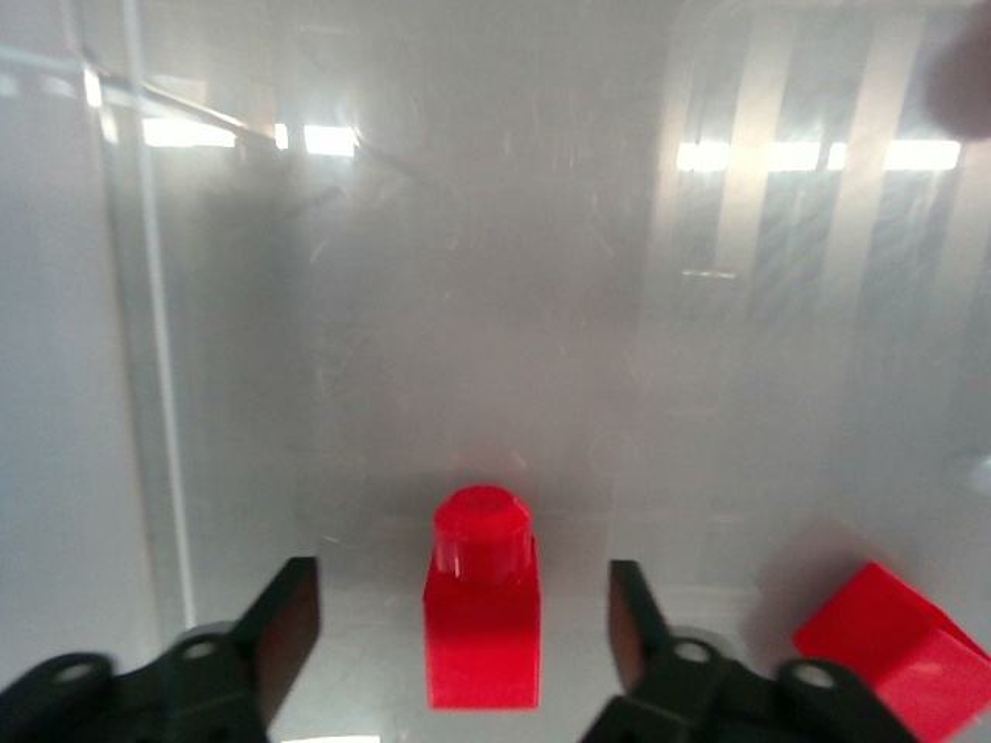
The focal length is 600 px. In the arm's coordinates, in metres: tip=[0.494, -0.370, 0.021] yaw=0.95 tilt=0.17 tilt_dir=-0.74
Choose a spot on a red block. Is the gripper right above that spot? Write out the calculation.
Red block: pixel (483, 635)
Where the gripper would land: (462, 605)
Error right in the image: about 0.007 m
Error up in the image: about 0.002 m
Image right, in the arm's axes = (cos(yaw), sin(yaw)) = (cos(0.95), sin(0.95)) = (0.582, 0.813)
Image up, in the arm's axes = (-sin(yaw), cos(yaw)) = (-0.813, 0.582)
Move = error right * image right + error up * image up = 0.007 * (0.582, 0.813) + 0.002 * (-0.813, 0.582) = (0.002, 0.007) m
Goal = tip + move = (0.494, -0.370) + (0.002, 0.007) = (0.496, -0.363) m
Length of the move = sqrt(0.002^2 + 0.007^2) = 0.007 m
Lined up (within 0.02 m)? 0.007 < 0.02, so yes
